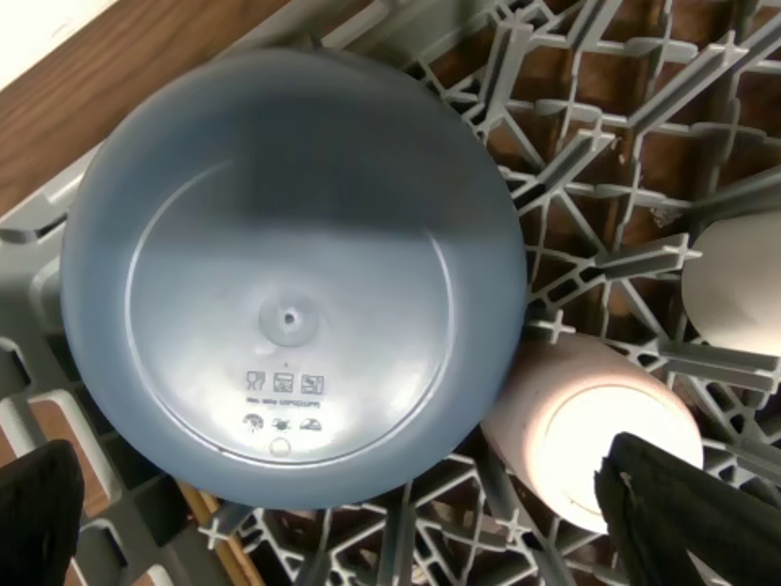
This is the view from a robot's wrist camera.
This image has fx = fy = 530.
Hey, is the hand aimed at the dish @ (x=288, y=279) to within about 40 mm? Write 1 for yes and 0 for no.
1
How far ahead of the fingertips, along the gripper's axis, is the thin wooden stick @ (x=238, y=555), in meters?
0.126 m.
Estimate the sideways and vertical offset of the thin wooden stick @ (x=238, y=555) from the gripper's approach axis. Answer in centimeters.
Left: 5.1 cm; down: 17.6 cm.
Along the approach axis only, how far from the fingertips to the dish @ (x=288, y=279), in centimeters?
10.0 cm.
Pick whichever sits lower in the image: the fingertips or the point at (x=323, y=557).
The point at (x=323, y=557).
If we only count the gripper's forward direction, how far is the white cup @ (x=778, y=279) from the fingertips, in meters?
0.105 m.
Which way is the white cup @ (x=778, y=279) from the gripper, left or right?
Right.
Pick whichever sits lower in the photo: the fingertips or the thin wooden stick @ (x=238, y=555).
The thin wooden stick @ (x=238, y=555).
